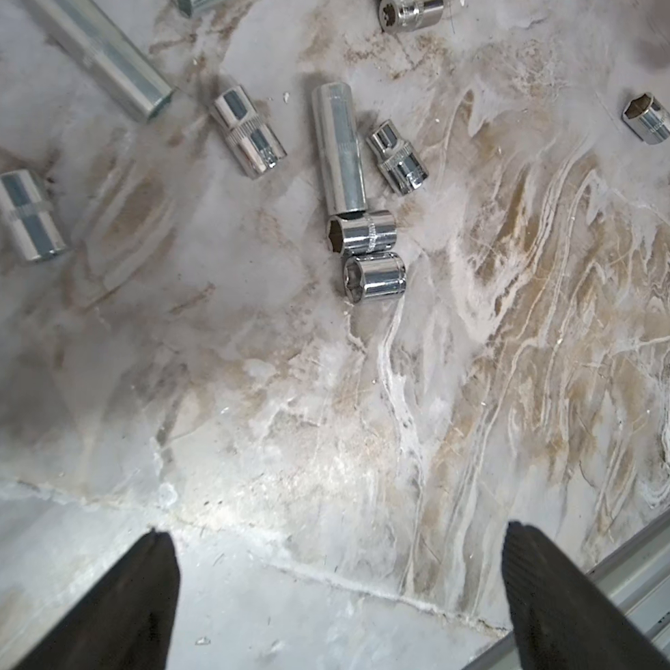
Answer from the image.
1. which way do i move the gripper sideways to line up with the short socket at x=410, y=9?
Right.
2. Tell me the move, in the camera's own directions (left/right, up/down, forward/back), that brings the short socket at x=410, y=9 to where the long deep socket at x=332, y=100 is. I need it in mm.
33 millimeters left, 43 millimeters down, 16 millimeters back.
